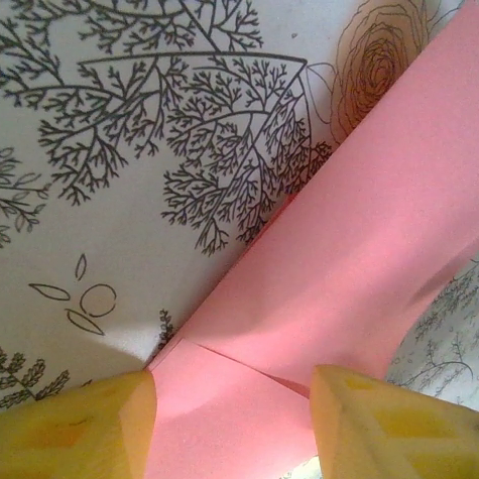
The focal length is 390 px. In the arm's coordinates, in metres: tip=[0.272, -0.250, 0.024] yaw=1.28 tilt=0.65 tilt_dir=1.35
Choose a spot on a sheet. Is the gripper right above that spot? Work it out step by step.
Sheet: at (369, 232)
Where the gripper would land: (208, 366)
Error right in the image ≈ 0.051 m
Error up in the image ≈ 0.027 m
Image right, in the arm's axes = (cos(yaw), sin(yaw)) = (cos(1.28), sin(1.28)) = (0.287, 0.958)
Image up, in the arm's axes = (-sin(yaw), cos(yaw)) = (-0.958, 0.287)
Move = error right * image right + error up * image up = 0.051 * (0.287, 0.958) + 0.027 * (-0.958, 0.287) = (-0.011, 0.057) m
New position = tip + move = (0.272, -0.250) + (-0.011, 0.057) = (0.261, -0.193) m
Length of the move = sqrt((-0.011)^2 + 0.057^2) = 0.058 m
Lined up (within 0.02 m)? 0.058 >= 0.02, so no
